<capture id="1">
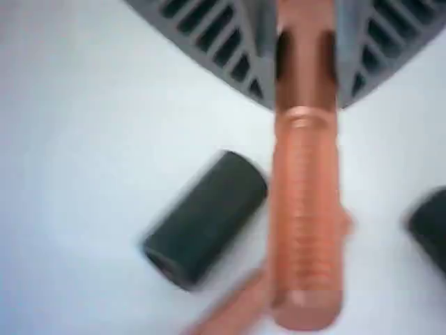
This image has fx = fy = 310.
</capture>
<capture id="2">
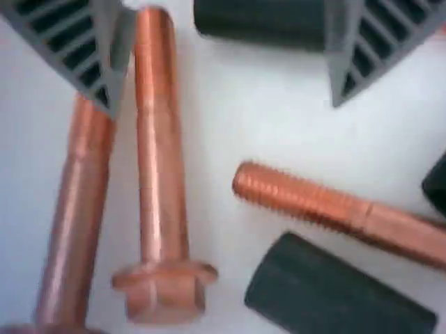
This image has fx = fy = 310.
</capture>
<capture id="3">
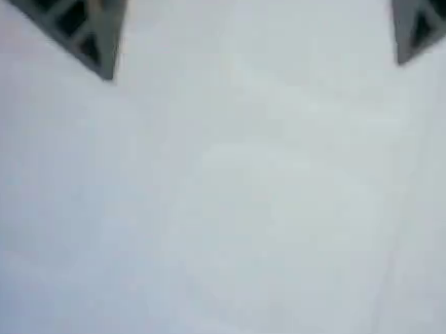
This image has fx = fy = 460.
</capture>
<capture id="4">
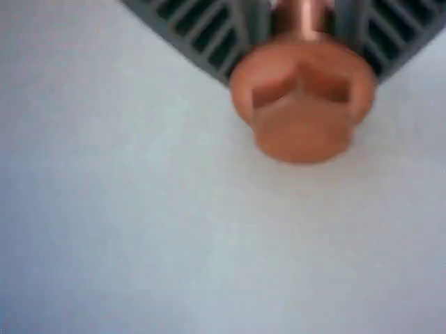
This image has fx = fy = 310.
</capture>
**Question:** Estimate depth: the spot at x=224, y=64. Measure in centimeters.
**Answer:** 7.4

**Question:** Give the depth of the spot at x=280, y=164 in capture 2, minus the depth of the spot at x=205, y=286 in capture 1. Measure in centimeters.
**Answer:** -9.1

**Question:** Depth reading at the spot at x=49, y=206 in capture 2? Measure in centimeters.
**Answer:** 18.3

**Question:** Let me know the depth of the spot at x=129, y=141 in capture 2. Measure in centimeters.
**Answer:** 17.0

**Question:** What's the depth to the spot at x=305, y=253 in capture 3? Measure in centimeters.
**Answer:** 27.1

